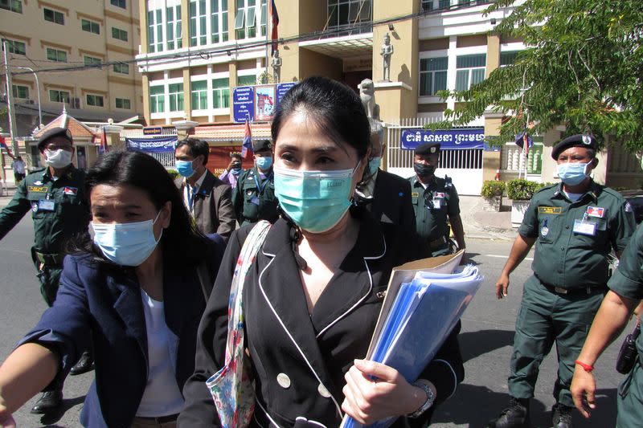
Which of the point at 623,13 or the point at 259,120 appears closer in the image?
the point at 623,13

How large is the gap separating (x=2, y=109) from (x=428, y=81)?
27667mm

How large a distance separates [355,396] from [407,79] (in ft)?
76.4

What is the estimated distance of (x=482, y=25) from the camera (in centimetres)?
2109

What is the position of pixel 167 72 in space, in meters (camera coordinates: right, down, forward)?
(-11.85, -10.89, 33.03)

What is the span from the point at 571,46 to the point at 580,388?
6153 mm

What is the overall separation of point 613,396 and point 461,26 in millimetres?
21709

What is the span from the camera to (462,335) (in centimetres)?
450

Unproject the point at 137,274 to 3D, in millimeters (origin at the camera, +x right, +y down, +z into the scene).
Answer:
(-835, 274, 1951)

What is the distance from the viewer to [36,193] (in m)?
3.87

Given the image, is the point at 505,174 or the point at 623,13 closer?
the point at 623,13

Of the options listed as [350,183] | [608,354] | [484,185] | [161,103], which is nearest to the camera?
[350,183]

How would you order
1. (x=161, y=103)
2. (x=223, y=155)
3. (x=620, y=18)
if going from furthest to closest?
1. (x=161, y=103)
2. (x=223, y=155)
3. (x=620, y=18)

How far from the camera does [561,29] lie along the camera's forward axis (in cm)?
670

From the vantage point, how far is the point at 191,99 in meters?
32.0

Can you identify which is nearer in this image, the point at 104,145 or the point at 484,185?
the point at 484,185

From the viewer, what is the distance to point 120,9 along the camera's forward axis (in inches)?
1768

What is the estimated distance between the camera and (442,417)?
3.18 meters

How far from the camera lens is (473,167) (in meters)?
16.5

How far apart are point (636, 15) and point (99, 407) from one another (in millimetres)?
7265

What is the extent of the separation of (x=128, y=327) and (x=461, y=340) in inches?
141

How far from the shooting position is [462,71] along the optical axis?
2212 centimetres

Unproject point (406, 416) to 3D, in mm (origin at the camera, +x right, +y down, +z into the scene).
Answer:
(247, 590, 1249)
